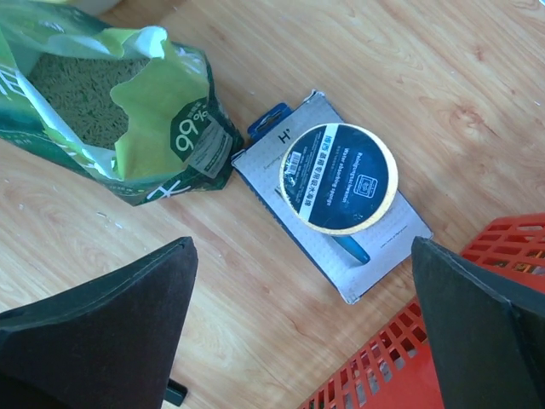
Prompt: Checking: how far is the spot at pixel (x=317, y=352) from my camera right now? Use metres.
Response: Approximately 0.409 metres.

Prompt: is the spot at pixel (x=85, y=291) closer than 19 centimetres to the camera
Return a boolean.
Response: True

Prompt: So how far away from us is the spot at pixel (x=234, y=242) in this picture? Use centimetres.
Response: Approximately 40.9 centimetres.

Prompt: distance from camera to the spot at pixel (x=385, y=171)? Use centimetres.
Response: Approximately 32.4 centimetres.

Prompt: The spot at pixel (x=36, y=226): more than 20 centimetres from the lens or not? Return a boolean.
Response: True

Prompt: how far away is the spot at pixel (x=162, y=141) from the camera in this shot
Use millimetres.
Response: Approximately 211 millimetres.

